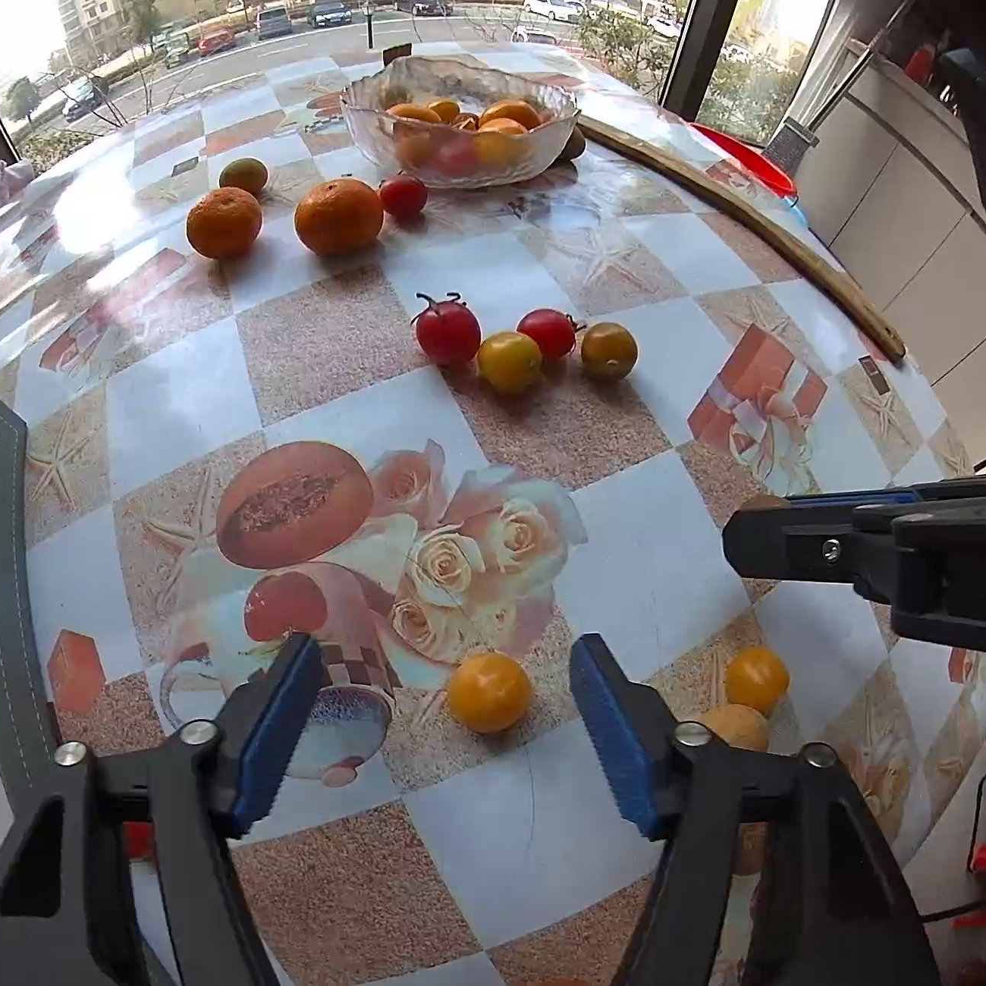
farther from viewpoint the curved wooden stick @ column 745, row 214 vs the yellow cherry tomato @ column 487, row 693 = curved wooden stick
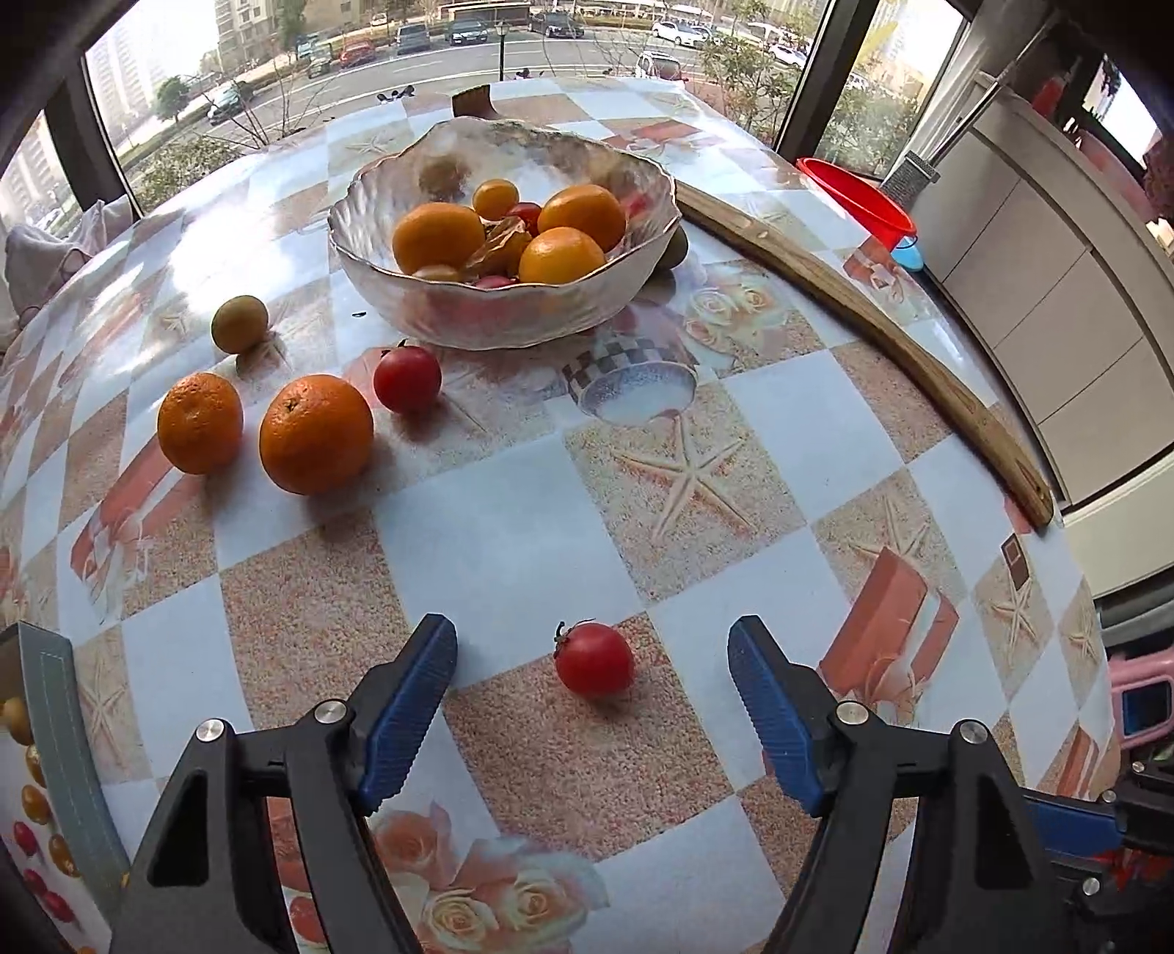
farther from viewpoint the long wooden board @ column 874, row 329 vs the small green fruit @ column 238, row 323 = long wooden board
